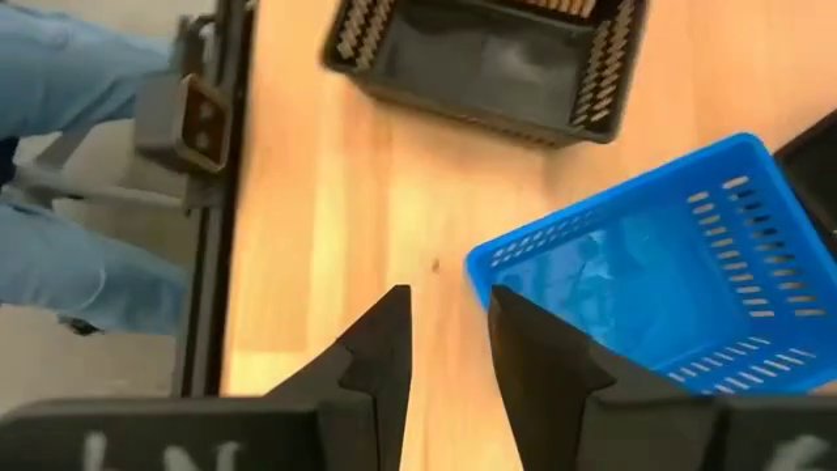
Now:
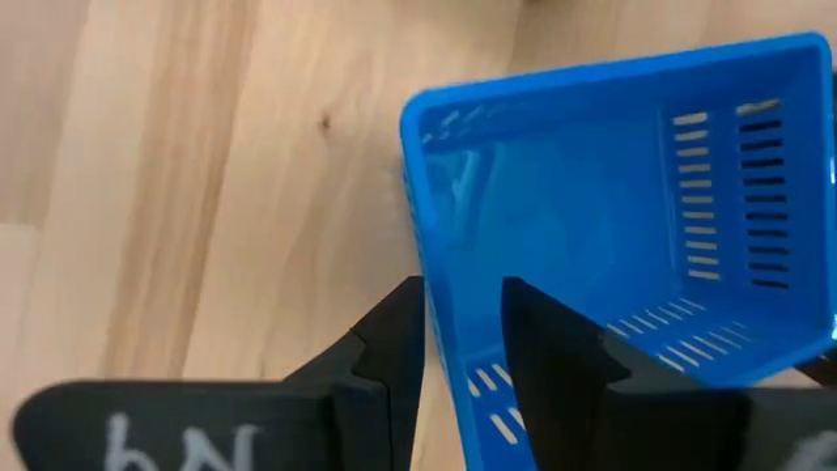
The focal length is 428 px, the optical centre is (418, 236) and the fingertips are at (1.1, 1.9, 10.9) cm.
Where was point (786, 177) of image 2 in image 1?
[776, 227]
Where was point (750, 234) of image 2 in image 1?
[776, 274]
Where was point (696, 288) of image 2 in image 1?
[761, 325]
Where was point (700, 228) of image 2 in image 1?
[739, 275]
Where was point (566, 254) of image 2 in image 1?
[631, 318]
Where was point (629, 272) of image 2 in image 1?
[697, 323]
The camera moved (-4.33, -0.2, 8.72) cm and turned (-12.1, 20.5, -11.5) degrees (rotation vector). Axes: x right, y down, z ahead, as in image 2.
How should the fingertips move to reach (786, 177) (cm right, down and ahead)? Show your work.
Match in image 1: (776, 227)
Lens distortion: small
Without the rotation = (776, 227) rotated by (12.1, -20.5, 11.5) degrees = (575, 191)
Parallax in x = 575 - 786 = -211 px
Pixels from centre = 575 - 418 = 157 px
Depth = (focal length × move right - pixels from centre × move ahead) / parallax = (428 × (-4.33) - 157 × 8.72) / (-211) = (-1853.24 - 1369.04) / (-211) = -3222.28 / (-211) = 15.3 cm
Right of the camera ≈ 13.4 cm
Down from the camera ≈ -2.2 cm
From the fingertips = (right, down, depth) - fingertips = (13.4, -2.2, 15.3) - (1.1, 1.9, 10.9) = (12.3, -4.1, 4.4) cm
If I closed now, would that point be between the fingertips? no
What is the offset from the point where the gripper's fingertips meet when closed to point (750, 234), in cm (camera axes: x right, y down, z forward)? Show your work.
Match in image 1: (776, 274)
Lens distortion: small
Without the rotation = (776, 274) rotated by (12.1, -20.5, 11.5) degrees = (564, 228)
Parallax in x = 564 - 750 = -186 px
Pixels from centre = 564 - 418 = 146 px
Depth = (focal length × move right - pixels from centre × move ahead) / parallax = (428 × (-4.33) - 146 × 8.72) / (-186) = (-1853.24 - 1273.12) / (-186) = -3126.36 / (-186) = 16.8 cm
Right of the camera ≈ 13.2 cm
Down from the camera ≈ -0.1 cm
From the fingertips = (right, down, depth) - fingertips = (13.2, -0.1, 16.8) - (1.1, 1.9, 10.9) = (12.1, -2.0, 5.9) cm
If I closed now, would that point be between the fingertips? no
